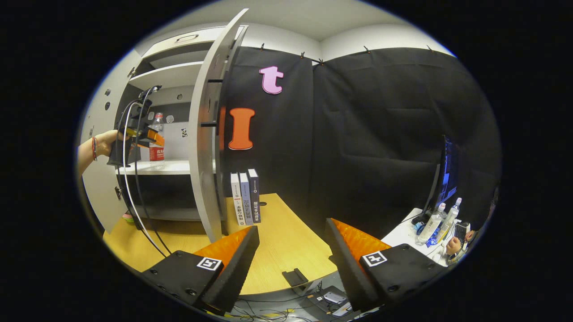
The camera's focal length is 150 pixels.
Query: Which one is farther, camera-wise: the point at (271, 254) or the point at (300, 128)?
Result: the point at (300, 128)
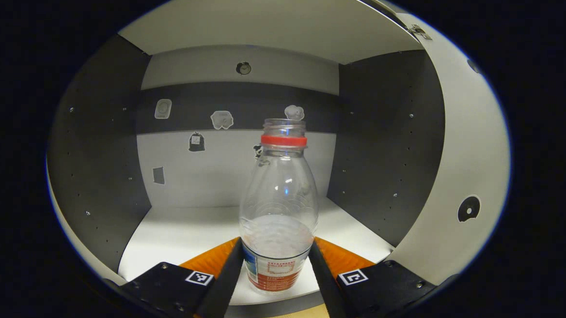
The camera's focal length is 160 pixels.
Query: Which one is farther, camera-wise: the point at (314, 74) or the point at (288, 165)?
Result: the point at (314, 74)
